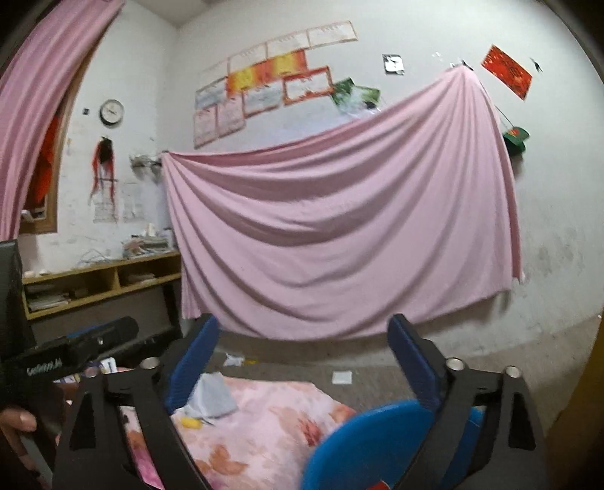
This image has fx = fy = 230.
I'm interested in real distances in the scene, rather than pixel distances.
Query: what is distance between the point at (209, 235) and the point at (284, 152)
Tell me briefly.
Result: Roughly 57.8 cm in a straight line.
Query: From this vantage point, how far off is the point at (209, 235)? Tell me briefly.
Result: 116.9 cm.
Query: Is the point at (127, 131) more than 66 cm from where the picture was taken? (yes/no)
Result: yes
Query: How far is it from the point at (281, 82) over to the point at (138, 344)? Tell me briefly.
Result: Roughly 182.0 cm.
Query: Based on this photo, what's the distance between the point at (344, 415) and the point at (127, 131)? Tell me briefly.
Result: Around 188.2 cm, point to point.
